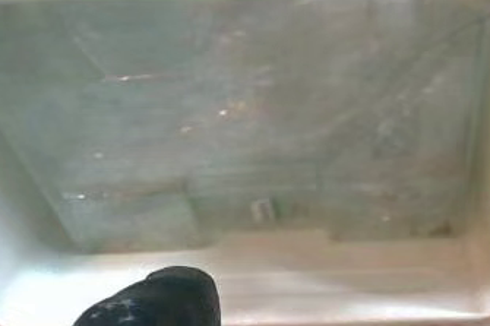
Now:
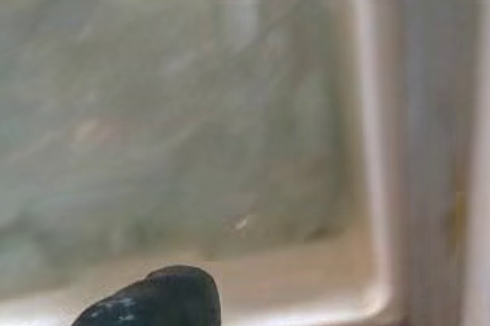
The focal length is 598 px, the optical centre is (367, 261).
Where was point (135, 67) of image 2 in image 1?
[306, 61]
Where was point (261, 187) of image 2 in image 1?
[395, 182]
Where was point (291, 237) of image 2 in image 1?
[414, 231]
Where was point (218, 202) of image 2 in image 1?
[353, 190]
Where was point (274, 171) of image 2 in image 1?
[410, 168]
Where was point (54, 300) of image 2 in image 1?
[194, 258]
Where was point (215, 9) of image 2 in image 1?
[389, 15]
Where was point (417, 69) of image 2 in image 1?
out of view
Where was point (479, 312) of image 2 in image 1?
out of view
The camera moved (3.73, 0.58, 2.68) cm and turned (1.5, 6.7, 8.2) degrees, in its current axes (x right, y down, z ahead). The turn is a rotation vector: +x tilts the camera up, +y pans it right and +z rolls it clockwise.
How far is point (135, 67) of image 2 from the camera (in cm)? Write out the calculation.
Match in image 1: (306, 61)
Lens distortion: small
Without the rotation = (306, 61) rotated by (-1.5, -6.7, -8.2) degrees = (208, 90)
Parallax in x = 208 - 135 = 73 px
Pixels from centre = 208 - 367 = -159 px
Depth = (focal length * move right - pixels from centre * move ahead) / parallax = (598 * 3.73 - (-159) * 2.68) / 73 = (2230.54 - (-426.12)) / 73 = 2656.66 / 73 = 36.4 cm
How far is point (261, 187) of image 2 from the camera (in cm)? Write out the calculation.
Match in image 1: (395, 182)
Lens distortion: small
Without the rotation = (395, 182) rotated by (-1.5, -6.7, -8.2) degrees = (315, 199)
Parallax in x = 315 - 261 = 54 px
Pixels from centre = 315 - 367 = -52 px
Depth = (focal length * move right - pixels from centre * move ahead) / parallax = (598 * 3.73 - (-52) * 2.68) / 54 = (2230.54 - (-139.36)) / 54 = 2369.9 / 54 = 43.9 cm
